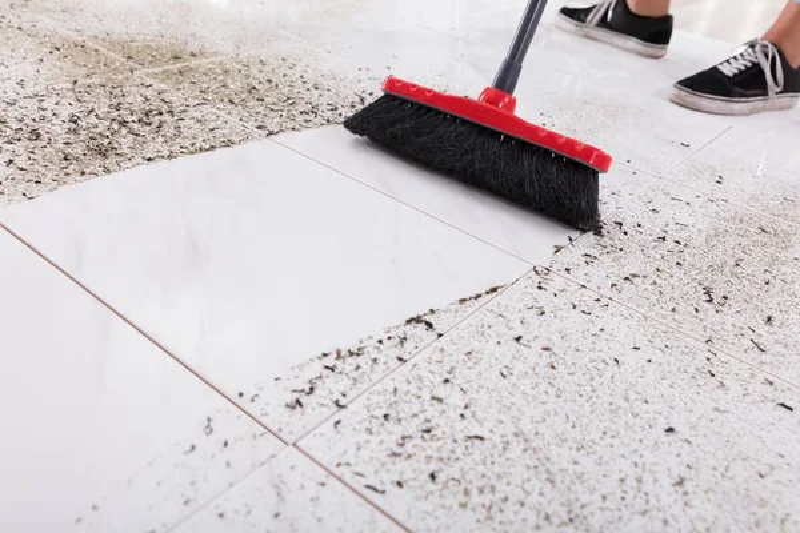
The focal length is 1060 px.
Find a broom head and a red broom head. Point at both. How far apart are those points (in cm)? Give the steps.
Broom head: pixel (488, 148), depth ≈ 123.3 cm
Red broom head: pixel (500, 119), depth ≈ 122.7 cm
Difference across the image ≈ 3.6 cm
Depth difference = 123.3 − 122.7 = 0.6 cm
Straight-line distance = √(difference across the image² + depth difference²) = √(3.6² + 0.6²) = 3.6 cm
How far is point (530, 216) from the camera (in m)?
1.211
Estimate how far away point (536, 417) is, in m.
0.937
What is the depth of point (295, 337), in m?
0.978
